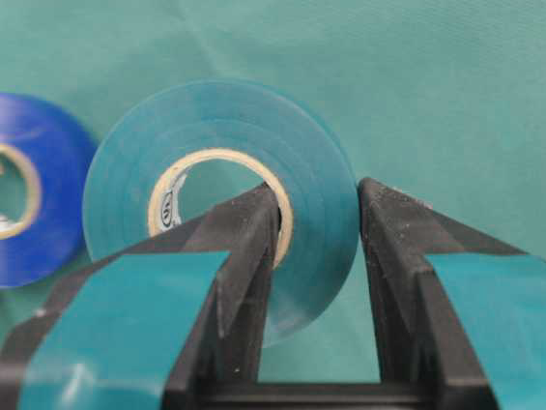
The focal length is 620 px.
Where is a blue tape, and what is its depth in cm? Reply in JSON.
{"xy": [35, 127], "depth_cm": 22.7}
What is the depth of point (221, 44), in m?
0.23
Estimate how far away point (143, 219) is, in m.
0.15
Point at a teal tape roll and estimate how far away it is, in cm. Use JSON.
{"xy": [245, 124], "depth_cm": 14.2}
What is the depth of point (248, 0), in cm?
23.2
